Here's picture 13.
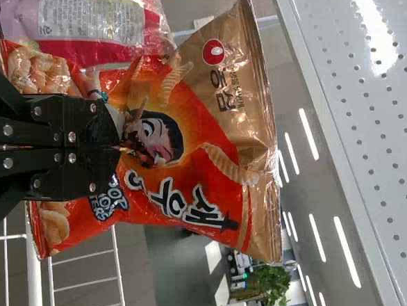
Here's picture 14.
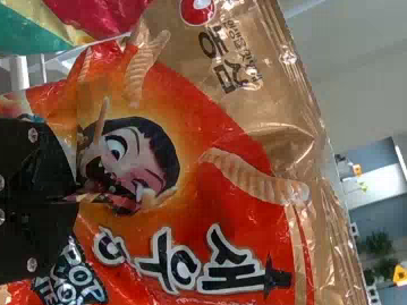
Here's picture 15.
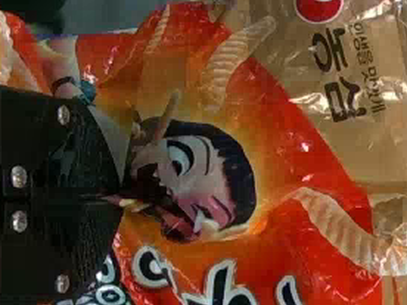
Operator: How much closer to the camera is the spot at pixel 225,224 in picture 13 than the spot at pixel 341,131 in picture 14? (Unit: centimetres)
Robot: 156.6 centimetres
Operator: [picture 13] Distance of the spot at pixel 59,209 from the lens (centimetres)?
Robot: 21.1 centimetres
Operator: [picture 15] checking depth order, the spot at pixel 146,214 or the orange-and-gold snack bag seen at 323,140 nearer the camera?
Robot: the orange-and-gold snack bag seen at 323,140
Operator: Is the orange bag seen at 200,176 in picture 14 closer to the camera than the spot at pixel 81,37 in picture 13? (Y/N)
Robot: Y
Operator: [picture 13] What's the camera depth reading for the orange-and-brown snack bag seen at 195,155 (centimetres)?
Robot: 17.0 centimetres
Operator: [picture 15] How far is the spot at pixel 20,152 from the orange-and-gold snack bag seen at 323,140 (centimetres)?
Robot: 7.5 centimetres
